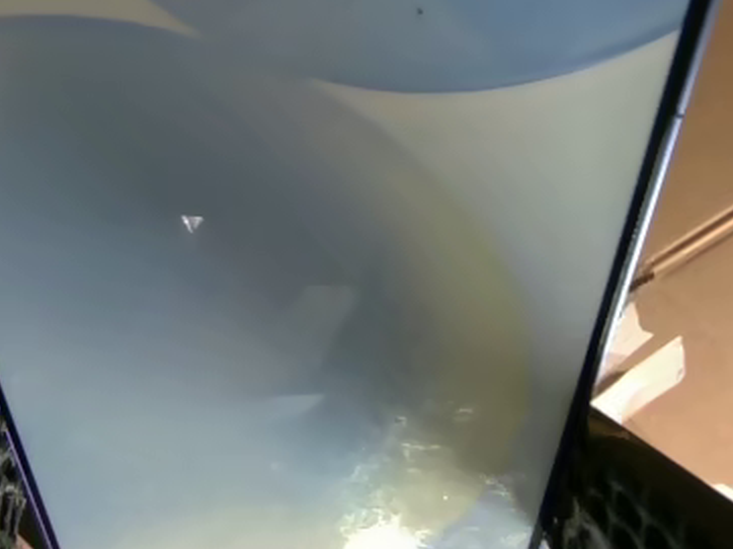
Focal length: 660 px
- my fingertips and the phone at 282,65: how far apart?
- Close to 57 mm.
